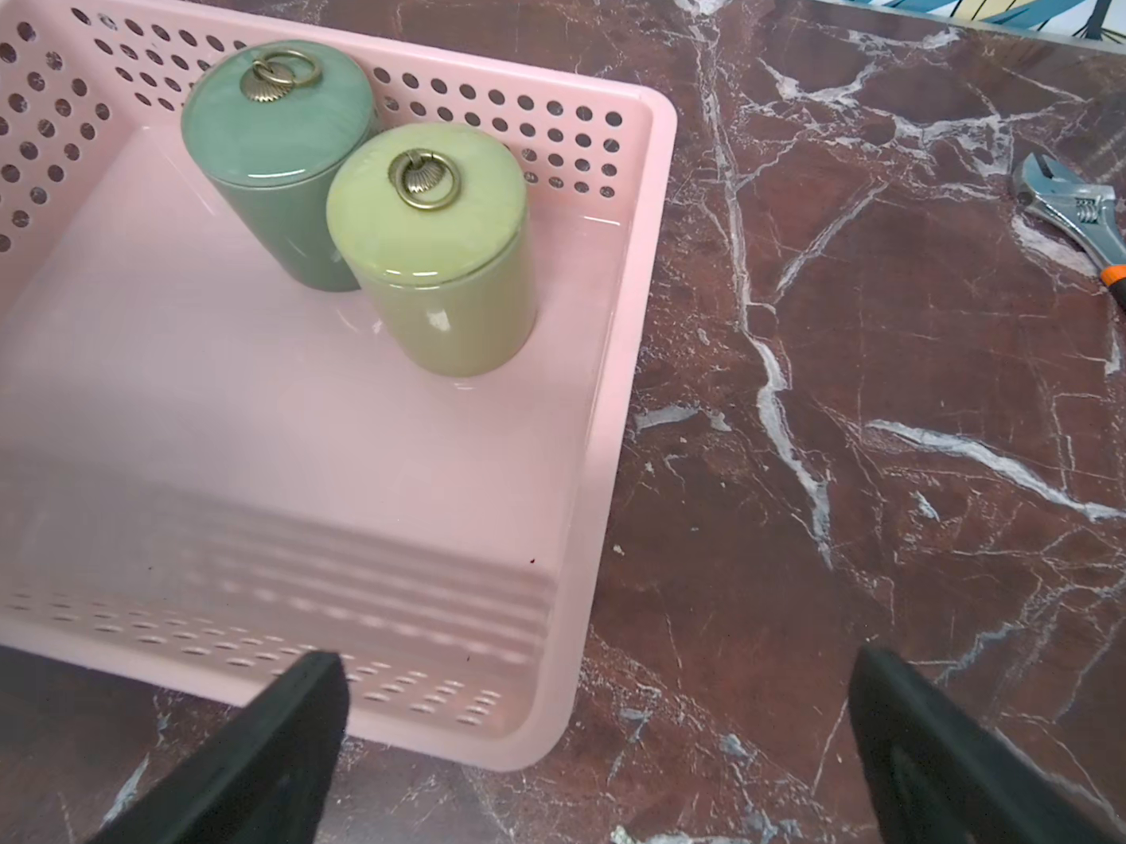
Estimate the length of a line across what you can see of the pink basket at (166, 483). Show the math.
Physical size ≈ 26.6 cm
Edges: (158, 684), (283, 21)
Apparent size = sqrt((283 - 158)^2 + (684 - 21)^2) = 675 px
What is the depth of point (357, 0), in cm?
39.5
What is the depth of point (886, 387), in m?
0.290
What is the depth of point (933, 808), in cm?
7.7
